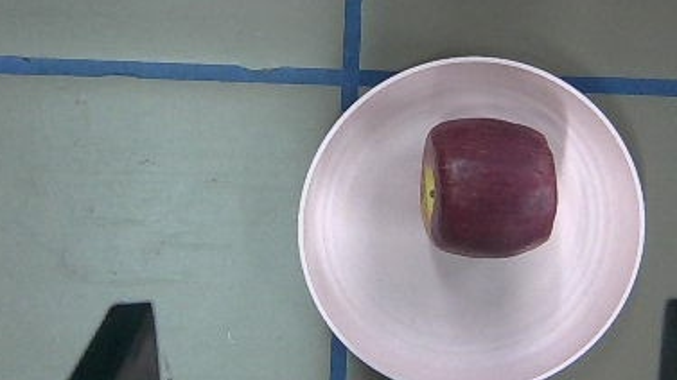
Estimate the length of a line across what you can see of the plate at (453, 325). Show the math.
Physical span ≈ 19.4 cm
Opposite edges: (298, 226), (643, 226)
Span in pixels = 643 - 298 = 345 px
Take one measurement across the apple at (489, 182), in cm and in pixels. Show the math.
Physical span ≈ 7.1 cm
Opposite edges: (489, 119), (489, 257)
Span in pixels = 257 - 119 = 138 px
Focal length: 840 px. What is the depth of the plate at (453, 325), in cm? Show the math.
Depth = focal length × physical span / span in pixels = 840 × 19.4 / 345 = 47.2 cm
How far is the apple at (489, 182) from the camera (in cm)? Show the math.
Depth = focal length × physical span / span in pixels = 840 × 7.1 / 138 = 43.2 cm
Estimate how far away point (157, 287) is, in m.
0.501
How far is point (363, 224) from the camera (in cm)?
49.2
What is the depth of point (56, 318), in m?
0.502
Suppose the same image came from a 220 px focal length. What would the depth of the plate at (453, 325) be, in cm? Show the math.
Depth = focal length × physical span / span in pixels = 220 × 19.4 / 345 = 12.4 cm
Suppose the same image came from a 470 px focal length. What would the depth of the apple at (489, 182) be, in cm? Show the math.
Depth = focal length × physical span / span in pixels = 470 × 7.1 / 138 = 24.2 cm
